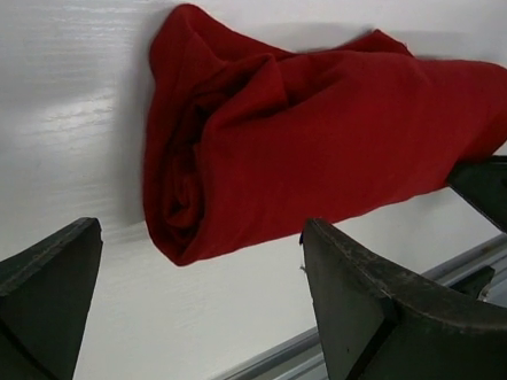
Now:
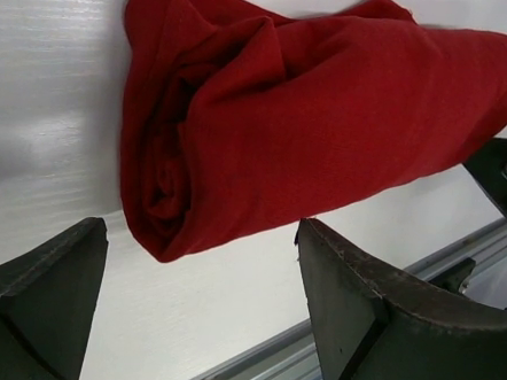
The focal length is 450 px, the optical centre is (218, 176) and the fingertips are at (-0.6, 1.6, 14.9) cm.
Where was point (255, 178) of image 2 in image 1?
[261, 192]
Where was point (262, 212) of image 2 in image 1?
[268, 223]
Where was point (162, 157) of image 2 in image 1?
[180, 174]
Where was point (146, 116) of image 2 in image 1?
[166, 138]
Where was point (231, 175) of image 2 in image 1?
[239, 189]
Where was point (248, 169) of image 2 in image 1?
[254, 184]
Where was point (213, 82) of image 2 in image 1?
[224, 109]
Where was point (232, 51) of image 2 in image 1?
[240, 83]
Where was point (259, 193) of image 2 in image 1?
[265, 206]
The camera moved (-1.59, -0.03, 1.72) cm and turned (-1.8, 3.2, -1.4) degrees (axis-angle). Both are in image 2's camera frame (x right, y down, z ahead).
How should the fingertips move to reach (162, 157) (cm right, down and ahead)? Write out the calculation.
Same point in image 1: (180, 174)
Lens distortion: small
Without the rotation = (180, 174) rotated by (1.8, -3.2, 1.4) degrees = (155, 159)
Shift in x = 155 − 162 = -7 px, too small to triangulate
Depth ≈ 17.1 cm
Right of the camera = (x − centre x) × depth ÷ focal length = (162 − 218) × 17.1 ÷ 450 = -2.1 cm
Down from the camera = (y − centre y) × depth ÷ focal length = (157 − 176) × 17.1 ÷ 450 = -0.7 cm
From the fingertips = (right, down, depth) − fingertips = (-2.1, -0.7, 17.1) − (-0.6, 1.6, 14.9) = (-1.5, -2.3, 2.2) cm
Between the fingers? no
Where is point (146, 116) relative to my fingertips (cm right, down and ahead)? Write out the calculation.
Same point in image 1: (166, 138)
Lens distortion: small
Without the rotation = (166, 138) rotated by (1.8, -3.2, 1.4) degrees = (141, 122)
Shift in y = 122 − 116 = 6 px, too small to triangulate
Depth ≈ 17.2 cm
Right of the camera = (x − centre x) × depth ÷ focal length = (146 − 218) × 17.2 ÷ 450 = -2.8 cm
Down from the camera = (y − centre y) × depth ÷ focal length = (116 − 176) × 17.2 ÷ 450 = -2.3 cm
From the fingertips = (right, down, depth) − fingertips = (-2.8, -2.3, 17.2) − (-0.6, 1.6, 14.9) = (-2.2, -3.9, 2.3) cm
Between the fingers? no
